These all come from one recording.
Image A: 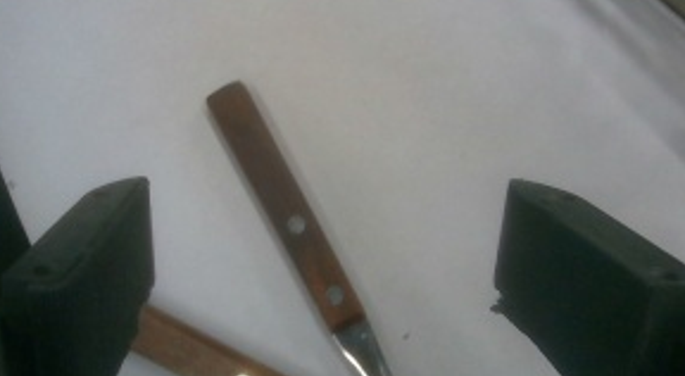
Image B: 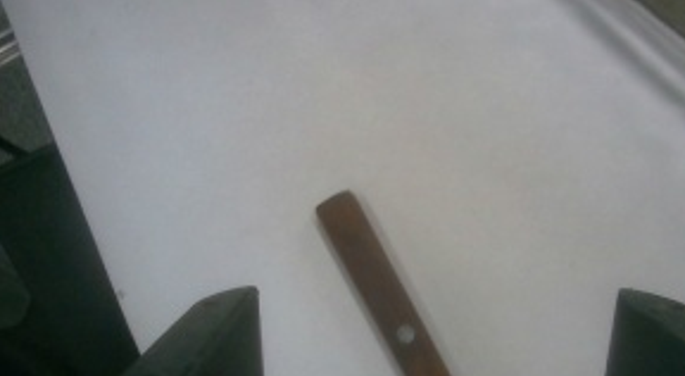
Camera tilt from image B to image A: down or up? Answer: Down.
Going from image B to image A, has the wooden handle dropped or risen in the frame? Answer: Risen.
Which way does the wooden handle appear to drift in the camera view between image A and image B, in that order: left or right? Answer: Right.
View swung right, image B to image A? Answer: Yes.
